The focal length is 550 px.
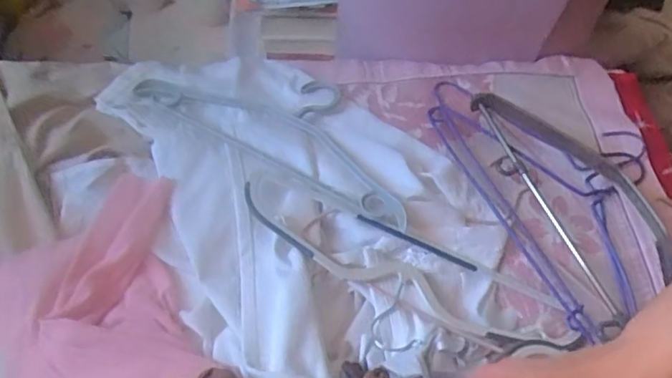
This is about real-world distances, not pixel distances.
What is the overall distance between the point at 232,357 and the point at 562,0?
597 mm

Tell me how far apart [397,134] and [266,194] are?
0.201 m

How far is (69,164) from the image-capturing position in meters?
0.643

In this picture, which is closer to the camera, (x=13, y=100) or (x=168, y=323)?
(x=168, y=323)

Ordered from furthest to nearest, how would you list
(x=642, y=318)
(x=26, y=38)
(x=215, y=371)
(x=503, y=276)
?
(x=26, y=38), (x=503, y=276), (x=215, y=371), (x=642, y=318)

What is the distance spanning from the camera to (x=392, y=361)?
52.8 centimetres

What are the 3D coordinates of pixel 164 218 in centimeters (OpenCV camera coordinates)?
(-19.3, 3.3, 61.5)

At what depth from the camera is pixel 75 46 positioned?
125.7 centimetres

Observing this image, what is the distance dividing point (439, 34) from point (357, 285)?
379mm

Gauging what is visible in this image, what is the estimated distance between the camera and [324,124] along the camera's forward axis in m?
0.721

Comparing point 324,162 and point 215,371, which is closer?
point 215,371

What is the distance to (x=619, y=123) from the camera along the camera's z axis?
29.11 inches

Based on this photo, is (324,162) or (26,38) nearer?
(324,162)

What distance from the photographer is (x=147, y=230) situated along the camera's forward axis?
607 millimetres

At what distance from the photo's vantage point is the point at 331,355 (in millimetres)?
549

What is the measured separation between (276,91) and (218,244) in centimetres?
24.6

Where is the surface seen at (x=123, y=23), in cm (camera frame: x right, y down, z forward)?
(-48.9, -38.2, 126.2)

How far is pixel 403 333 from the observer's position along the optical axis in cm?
55.0

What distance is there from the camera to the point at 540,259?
0.635 meters

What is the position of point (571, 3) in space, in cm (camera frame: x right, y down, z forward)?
(31.0, -24.5, 72.2)

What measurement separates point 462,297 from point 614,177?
0.834 feet

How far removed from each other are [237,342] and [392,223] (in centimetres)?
21.7

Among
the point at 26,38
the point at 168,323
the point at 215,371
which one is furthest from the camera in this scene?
the point at 26,38
